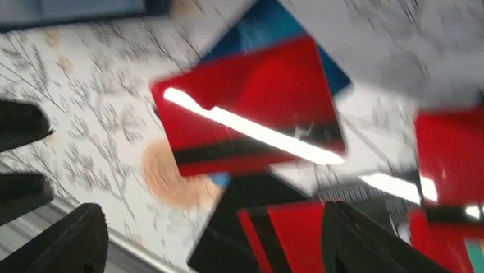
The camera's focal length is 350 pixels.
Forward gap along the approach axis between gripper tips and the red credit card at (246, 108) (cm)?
7.2 cm
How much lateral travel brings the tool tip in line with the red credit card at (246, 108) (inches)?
right 0.5 in
